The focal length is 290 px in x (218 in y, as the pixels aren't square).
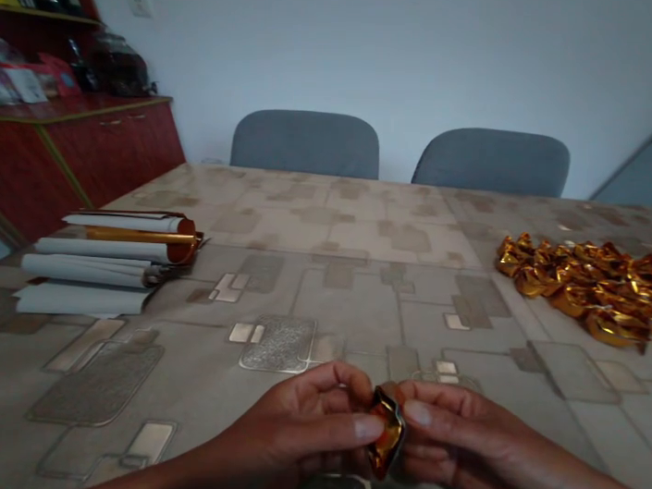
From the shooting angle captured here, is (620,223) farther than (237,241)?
Yes

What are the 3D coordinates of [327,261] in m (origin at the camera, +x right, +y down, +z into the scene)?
(0.003, 0.033, 0.429)

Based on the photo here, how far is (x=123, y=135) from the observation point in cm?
127.5

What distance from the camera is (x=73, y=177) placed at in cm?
108.3

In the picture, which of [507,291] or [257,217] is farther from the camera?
[257,217]

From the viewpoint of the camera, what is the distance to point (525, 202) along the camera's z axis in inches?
27.05

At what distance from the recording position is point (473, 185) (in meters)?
0.751

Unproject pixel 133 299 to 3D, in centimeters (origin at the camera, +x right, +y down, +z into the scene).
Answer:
(-21.2, 8.0, 33.4)

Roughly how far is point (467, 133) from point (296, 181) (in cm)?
47.3

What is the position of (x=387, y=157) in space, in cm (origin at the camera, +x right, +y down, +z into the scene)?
(36.2, -67.1, 166.6)

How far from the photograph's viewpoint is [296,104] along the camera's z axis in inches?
64.37

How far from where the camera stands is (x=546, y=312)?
0.366m

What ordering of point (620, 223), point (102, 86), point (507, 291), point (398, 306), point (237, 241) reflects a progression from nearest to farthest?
point (398, 306)
point (507, 291)
point (237, 241)
point (620, 223)
point (102, 86)

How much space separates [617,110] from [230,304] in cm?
210.1

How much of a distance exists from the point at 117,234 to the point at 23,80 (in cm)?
123.8

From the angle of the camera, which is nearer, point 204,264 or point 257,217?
point 204,264

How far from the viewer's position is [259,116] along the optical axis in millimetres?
729

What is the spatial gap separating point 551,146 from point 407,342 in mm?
807

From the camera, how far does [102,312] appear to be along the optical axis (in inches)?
12.70

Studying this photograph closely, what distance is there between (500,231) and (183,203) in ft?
1.987

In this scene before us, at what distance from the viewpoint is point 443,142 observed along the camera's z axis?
0.749 metres

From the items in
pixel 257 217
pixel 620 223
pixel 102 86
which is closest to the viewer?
pixel 257 217

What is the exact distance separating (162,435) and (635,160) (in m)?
2.325
